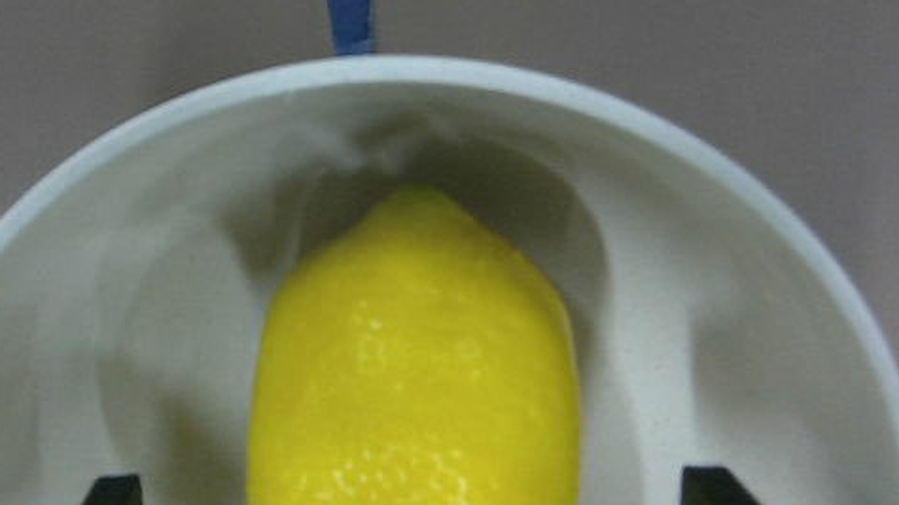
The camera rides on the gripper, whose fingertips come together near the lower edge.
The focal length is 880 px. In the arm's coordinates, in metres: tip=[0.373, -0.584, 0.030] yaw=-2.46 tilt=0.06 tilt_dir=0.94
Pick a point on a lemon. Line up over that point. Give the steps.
Lemon: at (413, 426)
Spot straight below the gripper: (405, 490)
Gap right in the picture ~ 0.001 m
Gap up in the picture ~ 0.021 m
Picture right, in the arm's axes = (cos(yaw), sin(yaw)) = (cos(-2.46), sin(-2.46)) = (-0.777, -0.630)
Picture up, in the arm's axes = (-sin(yaw), cos(yaw)) = (0.630, -0.777)
Move = gap right * picture right + gap up * picture up = 0.001 * (-0.777, -0.630) + 0.021 * (0.630, -0.777) = (0.012, -0.017) m
Target = tip + move = (0.373, -0.584) + (0.012, -0.017) = (0.385, -0.601) m
Distance to move = sqrt(0.012**2 + (-0.017)**2) = 0.021 m
Lined up already (within 0.02 m)? 0.021 >= 0.02, so no
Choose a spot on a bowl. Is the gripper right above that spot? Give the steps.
Bowl: at (17, 345)
Spot straight below the gripper: (405, 490)
Gap right in the picture ~ -0.062 m
Gap up in the picture ~ 0.033 m
Picture right, in the arm's axes = (cos(yaw), sin(yaw)) = (cos(-2.46), sin(-2.46)) = (-0.777, -0.630)
Picture up, in the arm's axes = (-sin(yaw), cos(yaw)) = (0.630, -0.777)
Move = gap right * picture right + gap up * picture up = -0.062 * (-0.777, -0.630) + 0.033 * (0.630, -0.777) = (0.069, 0.013) m
Target = tip + move = (0.373, -0.584) + (0.069, 0.013) = (0.442, -0.571) m
Distance to move = sqrt(0.069**2 + 0.013**2) = 0.070 m
Lined up (within 0.02 m)? 0.070 >= 0.02, so no
